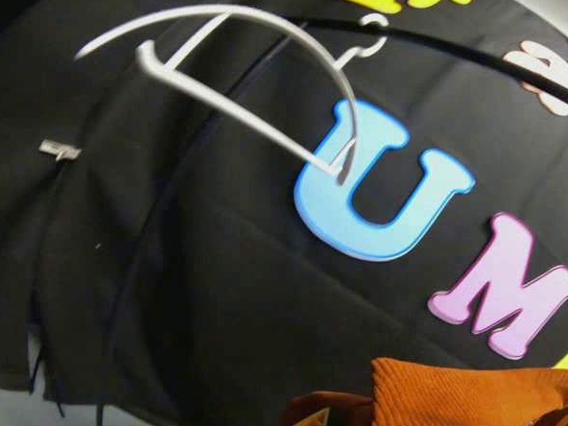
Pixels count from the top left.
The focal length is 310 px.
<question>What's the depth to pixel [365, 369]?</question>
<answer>21.6 inches</answer>
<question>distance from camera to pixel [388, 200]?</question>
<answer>21.6 inches</answer>
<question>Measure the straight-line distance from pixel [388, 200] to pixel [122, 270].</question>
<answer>25.1 inches</answer>
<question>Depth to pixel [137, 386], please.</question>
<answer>28.3 inches</answer>
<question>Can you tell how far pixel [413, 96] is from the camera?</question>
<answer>21.2 inches</answer>
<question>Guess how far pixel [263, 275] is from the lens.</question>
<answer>23.4 inches</answer>
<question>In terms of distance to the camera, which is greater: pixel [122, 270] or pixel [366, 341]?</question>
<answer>Pixel [122, 270]</answer>
